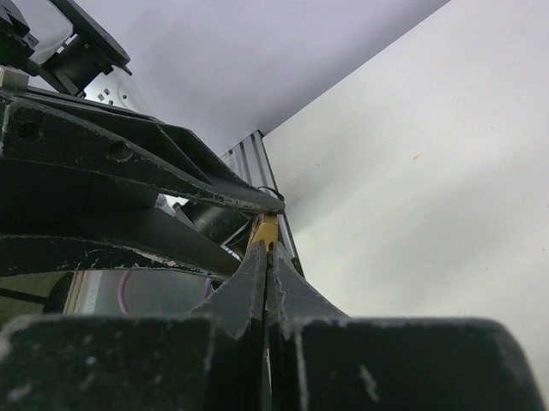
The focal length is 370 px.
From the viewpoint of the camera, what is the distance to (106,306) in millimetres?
735

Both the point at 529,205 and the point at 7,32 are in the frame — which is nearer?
the point at 7,32

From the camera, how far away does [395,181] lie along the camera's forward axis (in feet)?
1.608

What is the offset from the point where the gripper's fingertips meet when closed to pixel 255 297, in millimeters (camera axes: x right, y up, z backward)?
(-2, -5, 61)

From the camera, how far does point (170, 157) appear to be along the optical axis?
18.7cm

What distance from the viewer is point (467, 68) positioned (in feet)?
1.736

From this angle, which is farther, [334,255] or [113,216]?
[334,255]

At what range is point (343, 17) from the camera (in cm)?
66.8

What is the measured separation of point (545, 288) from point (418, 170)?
0.201 m

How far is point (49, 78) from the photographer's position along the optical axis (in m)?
0.441

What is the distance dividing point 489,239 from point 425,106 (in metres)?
0.237

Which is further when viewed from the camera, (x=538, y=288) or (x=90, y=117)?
(x=538, y=288)

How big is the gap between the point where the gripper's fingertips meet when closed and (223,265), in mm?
43

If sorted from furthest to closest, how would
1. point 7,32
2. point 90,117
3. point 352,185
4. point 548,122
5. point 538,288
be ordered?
point 352,185 → point 548,122 → point 538,288 → point 7,32 → point 90,117

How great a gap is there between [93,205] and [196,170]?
0.167 feet

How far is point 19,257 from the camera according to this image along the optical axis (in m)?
0.147

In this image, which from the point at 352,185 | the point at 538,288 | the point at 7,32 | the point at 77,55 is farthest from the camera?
the point at 352,185

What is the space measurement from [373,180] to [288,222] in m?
0.141

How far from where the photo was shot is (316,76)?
2.404ft

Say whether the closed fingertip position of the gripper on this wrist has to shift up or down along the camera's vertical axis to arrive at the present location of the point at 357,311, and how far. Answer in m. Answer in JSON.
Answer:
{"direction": "down", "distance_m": 0.102}

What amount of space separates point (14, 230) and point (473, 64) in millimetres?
582

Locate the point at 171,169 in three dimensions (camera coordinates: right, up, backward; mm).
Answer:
(-45, 16, -163)

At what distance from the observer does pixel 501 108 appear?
45.7 cm

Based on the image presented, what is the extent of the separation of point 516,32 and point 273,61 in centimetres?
38.6

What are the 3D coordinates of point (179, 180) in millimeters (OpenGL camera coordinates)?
(-42, 11, -163)

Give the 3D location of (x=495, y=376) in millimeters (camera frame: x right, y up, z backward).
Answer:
(18, -14, -31)

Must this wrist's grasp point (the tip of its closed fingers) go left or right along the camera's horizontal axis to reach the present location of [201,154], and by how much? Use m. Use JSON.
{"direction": "left", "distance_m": 0.038}
